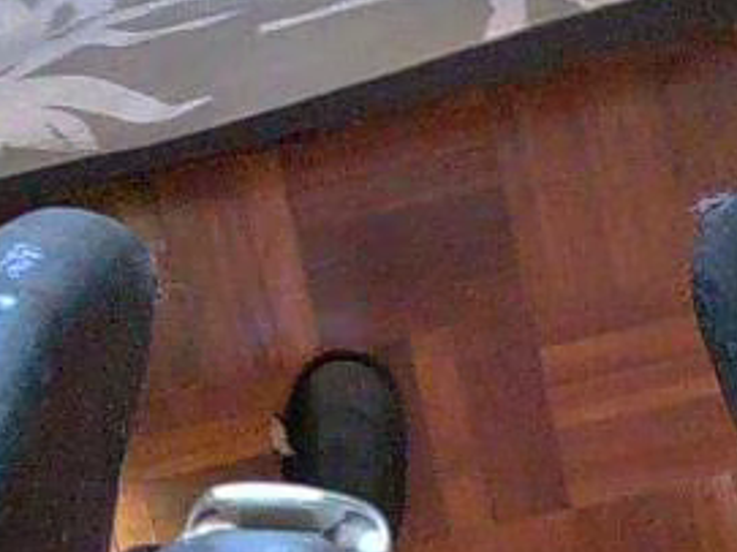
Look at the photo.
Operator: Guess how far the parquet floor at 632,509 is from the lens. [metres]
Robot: 0.666 metres
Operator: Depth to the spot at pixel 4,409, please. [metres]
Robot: 0.066 metres
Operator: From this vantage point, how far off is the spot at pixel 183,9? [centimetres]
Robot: 29.1 centimetres
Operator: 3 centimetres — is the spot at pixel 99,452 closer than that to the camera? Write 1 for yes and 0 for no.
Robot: 0
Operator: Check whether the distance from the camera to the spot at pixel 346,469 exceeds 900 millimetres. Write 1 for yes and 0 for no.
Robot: 0
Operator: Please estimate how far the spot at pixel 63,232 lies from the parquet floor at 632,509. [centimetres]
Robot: 62.7 centimetres
